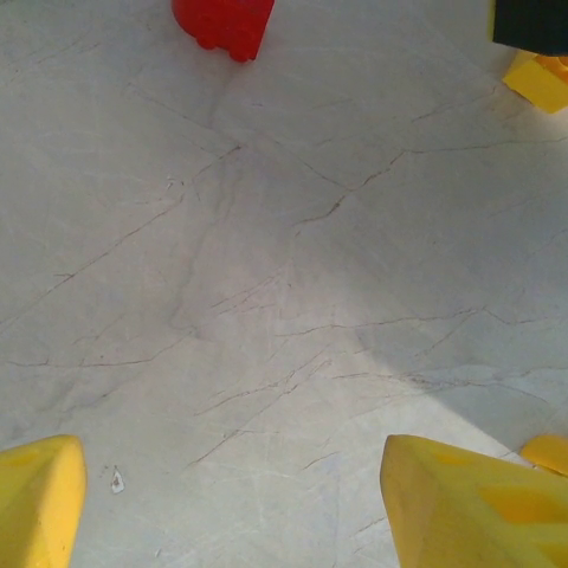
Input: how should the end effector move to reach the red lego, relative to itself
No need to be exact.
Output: Should be 0 inches to the left, 3 inches up and 6 inches forward.
